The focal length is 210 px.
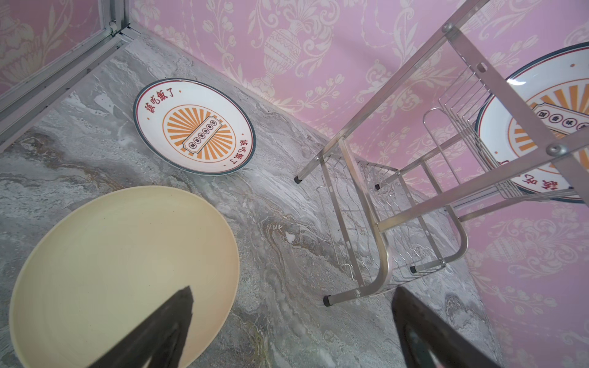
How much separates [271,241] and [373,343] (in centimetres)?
25.6

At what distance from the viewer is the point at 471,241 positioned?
800mm

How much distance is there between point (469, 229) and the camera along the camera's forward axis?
0.818m

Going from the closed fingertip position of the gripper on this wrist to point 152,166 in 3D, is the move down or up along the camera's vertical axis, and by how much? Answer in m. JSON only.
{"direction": "up", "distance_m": 0.070}

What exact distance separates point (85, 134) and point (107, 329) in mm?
234

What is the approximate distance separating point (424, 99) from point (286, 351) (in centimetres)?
61.4

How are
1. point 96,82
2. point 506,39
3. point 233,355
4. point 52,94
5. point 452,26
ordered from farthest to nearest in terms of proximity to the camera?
point 506,39
point 96,82
point 52,94
point 233,355
point 452,26

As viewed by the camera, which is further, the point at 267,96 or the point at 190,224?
the point at 267,96

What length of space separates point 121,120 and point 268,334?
1.212 ft

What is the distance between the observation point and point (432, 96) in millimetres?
539

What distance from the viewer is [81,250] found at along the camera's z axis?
217mm

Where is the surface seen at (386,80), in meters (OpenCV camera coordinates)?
(0.234, -0.234, 0.514)

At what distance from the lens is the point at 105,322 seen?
0.208 meters

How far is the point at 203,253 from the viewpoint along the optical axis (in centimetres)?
28.7

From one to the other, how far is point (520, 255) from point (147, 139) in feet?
3.506

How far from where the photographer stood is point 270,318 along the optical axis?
0.300 meters

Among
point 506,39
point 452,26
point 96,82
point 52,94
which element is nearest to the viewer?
point 452,26

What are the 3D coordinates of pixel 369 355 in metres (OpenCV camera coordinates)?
(0.135, 0.285, 0.358)

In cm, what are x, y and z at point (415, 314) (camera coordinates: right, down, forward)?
(4.7, 4.8, 7.9)

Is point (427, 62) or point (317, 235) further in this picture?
point (427, 62)

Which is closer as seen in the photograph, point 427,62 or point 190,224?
point 190,224

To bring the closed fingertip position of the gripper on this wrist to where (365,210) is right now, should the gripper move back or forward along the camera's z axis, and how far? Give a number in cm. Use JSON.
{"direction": "forward", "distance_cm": 20.8}

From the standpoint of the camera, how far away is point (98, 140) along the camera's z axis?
11.27 inches

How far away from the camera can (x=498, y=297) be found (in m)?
0.684

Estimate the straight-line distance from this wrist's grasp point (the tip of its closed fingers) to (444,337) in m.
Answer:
0.057

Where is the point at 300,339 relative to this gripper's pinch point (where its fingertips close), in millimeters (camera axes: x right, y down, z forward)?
(12, 172, 213)

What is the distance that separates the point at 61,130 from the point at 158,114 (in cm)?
11.7
